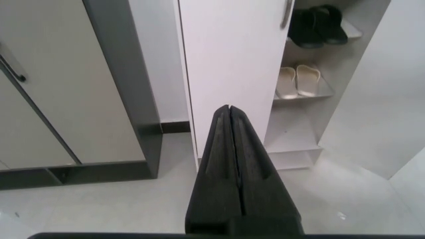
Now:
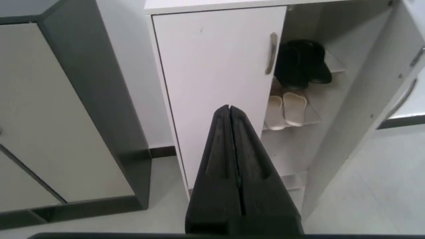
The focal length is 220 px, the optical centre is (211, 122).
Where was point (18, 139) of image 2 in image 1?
[43, 86]
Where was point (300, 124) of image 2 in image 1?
[313, 94]
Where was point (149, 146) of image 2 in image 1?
[161, 120]
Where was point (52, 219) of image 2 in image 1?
[67, 181]
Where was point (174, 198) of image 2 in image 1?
[183, 171]
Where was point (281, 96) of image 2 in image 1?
[294, 68]
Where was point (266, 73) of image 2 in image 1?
[281, 27]
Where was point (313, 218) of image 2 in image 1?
[322, 195]
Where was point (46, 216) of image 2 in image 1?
[61, 177]
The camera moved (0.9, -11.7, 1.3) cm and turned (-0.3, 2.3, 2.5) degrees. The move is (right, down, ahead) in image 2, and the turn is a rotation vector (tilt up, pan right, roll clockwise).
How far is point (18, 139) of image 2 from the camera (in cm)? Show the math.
Same point in image 1: (43, 86)
Lens distortion: small
With the camera's turn undone = (43, 86) rotated by (0.3, -2.3, -2.5) degrees = (27, 91)
Parallax in y = 91 - 139 = -48 px
Pixels from centre = 91 - 122 = -31 px
Depth = (focal length * move down - pixels from centre * move ahead) / parallax = (220 * (-11.7) - (-31) * 1.3) / (-48) = (-2574 - (-40.3)) / (-48) = -2533.7 / (-48) = 52.8 cm
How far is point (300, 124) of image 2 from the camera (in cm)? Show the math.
Same point in image 1: (313, 94)
Lens distortion: small
With the camera's turn undone = (313, 94) rotated by (0.3, -2.3, -2.5) degrees = (301, 89)
Parallax in y = 89 - 124 = -35 px
Pixels from centre = 89 - 122 = -33 px
Depth = (focal length * move down - pixels from centre * move ahead) / parallax = (220 * (-11.7) - (-33) * 1.3) / (-35) = (-2574 - (-42.9)) / (-35) = -2531.1 / (-35) = 72.3 cm
